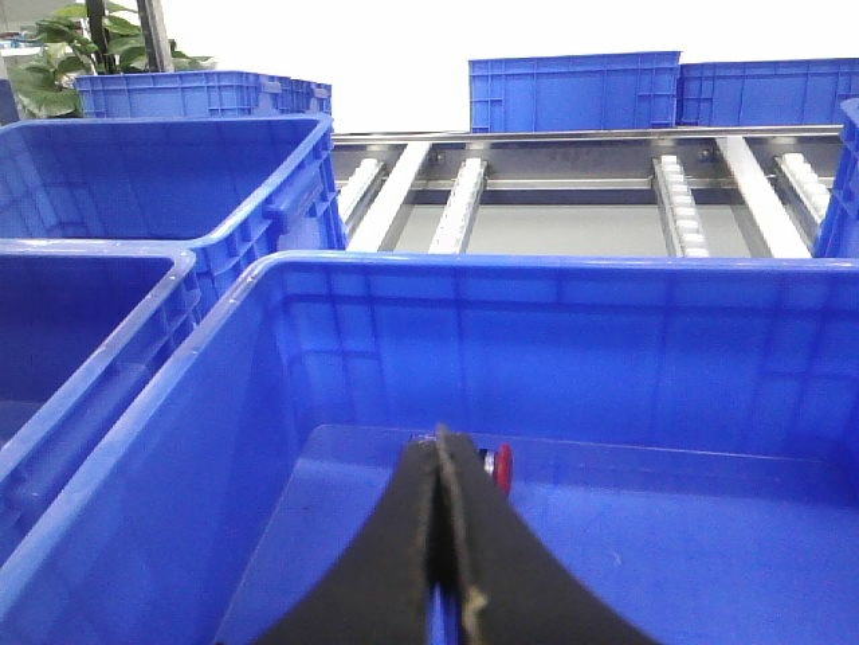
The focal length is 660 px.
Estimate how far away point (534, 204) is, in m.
1.09
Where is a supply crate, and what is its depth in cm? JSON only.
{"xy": [234, 191], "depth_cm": 81.9}
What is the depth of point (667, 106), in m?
1.36
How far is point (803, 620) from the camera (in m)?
0.38
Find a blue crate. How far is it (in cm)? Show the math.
Pixel: (610, 90)
Edges: (471, 98), (675, 89)
Apparent size = sqrt((675 - 471)**2 + (98 - 89)**2) = 204 px
True size ~ 41.6 cm
Depth = focal length * true size / apparent size = 660 * 41.6 / 204 = 134.6 cm
